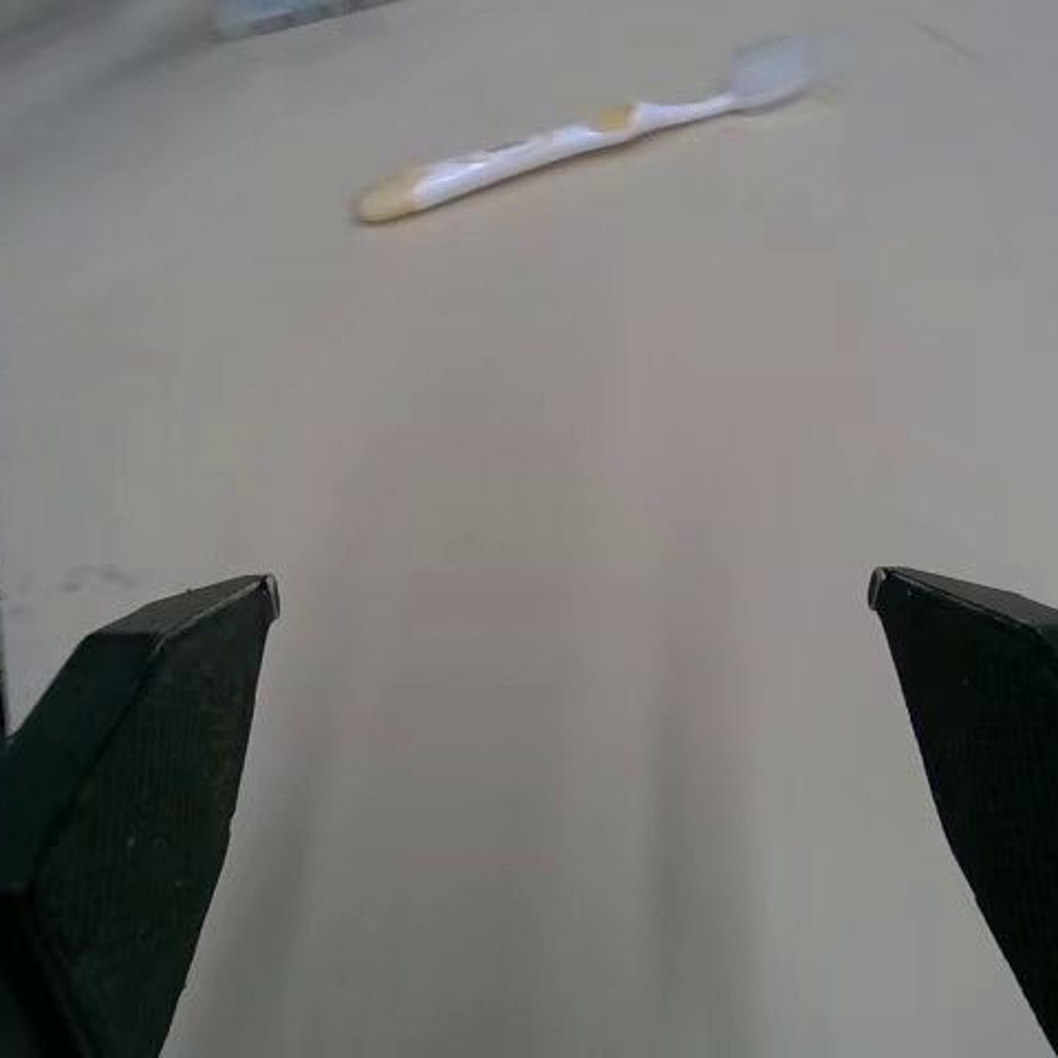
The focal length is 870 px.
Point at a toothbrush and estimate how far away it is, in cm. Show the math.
Pixel: (770, 76)
Endpoints: (356, 210), (809, 59)
Span in pixels = sqrt((809 - 356)^2 + (210 - 59)^2) = 478 px
Physical span ≈ 18.3 cm
Depth = focal length * physical span / span in pixels = 870 * 18.3 / 478 = 33.3 cm
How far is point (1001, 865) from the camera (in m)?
0.077
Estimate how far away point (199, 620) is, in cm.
8.4
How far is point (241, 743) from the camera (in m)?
0.093
